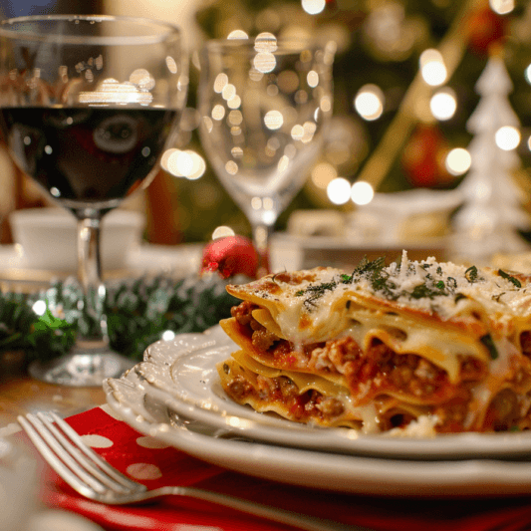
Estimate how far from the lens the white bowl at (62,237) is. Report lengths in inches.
32.0 in.
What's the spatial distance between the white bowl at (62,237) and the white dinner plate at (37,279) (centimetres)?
3.7 cm.
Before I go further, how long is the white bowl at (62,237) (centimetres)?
10.0 cm.
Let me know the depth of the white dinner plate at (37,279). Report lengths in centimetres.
80.3 cm.
